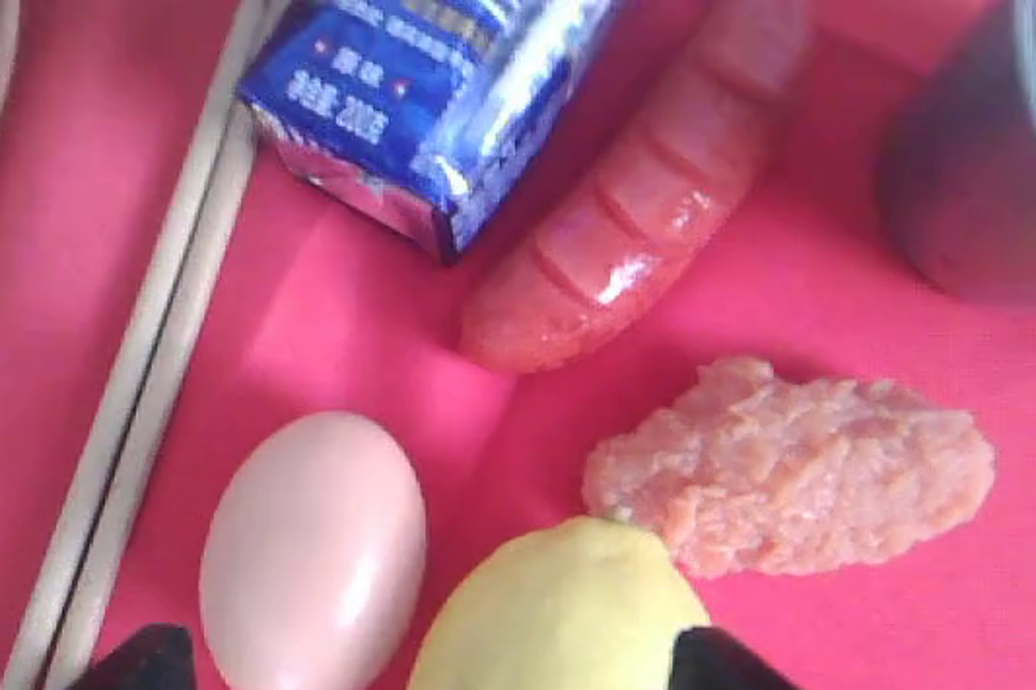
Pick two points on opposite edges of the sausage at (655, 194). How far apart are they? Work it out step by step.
Actual size: about 2.6 cm
Edges: (605, 152), (708, 239)
Size in pixels = sqrt((708 - 605)^2 + (239 - 152)^2) = 135 px
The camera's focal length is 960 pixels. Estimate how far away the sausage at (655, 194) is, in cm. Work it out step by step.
Depth = focal length * actual size / size in pixels = 960 * 2.6 / 135 = 18.5 cm
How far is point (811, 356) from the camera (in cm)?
20.2
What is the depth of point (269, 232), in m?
0.209
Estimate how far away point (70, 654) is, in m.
0.202
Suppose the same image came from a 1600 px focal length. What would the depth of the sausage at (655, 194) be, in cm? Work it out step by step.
Depth = focal length * actual size / size in pixels = 1600 * 2.6 / 135 = 30.8 cm
